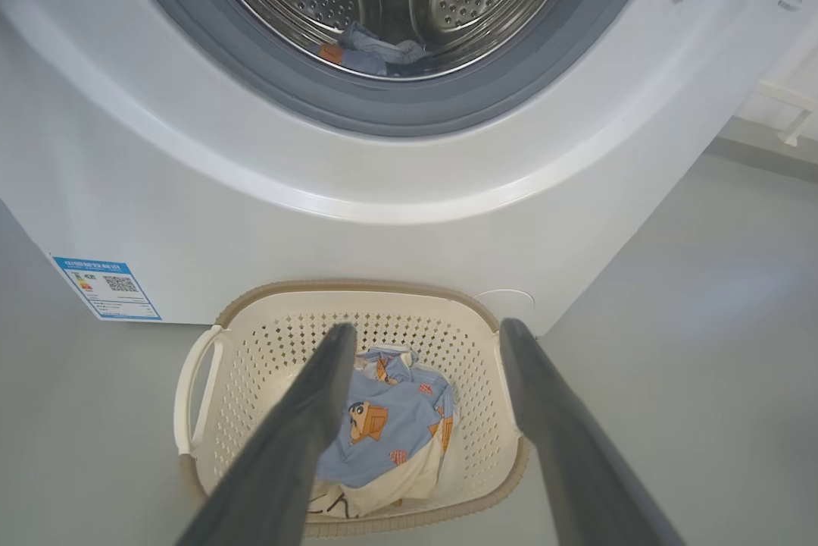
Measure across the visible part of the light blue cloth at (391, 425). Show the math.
Real size ≈ 13.6 cm
Opposite edges: (370, 481), (415, 365)
Apparent size = √((415 − 370)² + (481 − 365)²) = 124 px
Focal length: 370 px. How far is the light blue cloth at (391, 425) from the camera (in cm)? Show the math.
Distance = focal length × real size ÷ apparent size = 370 × 13.6 ÷ 124 = 40.6 cm
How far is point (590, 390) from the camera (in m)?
0.528
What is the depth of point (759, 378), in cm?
62.0
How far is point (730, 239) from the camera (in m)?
0.901
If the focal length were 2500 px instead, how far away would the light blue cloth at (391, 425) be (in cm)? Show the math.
Distance = focal length × real size ÷ apparent size = 2500 × 13.6 ÷ 124 = 274.2 cm
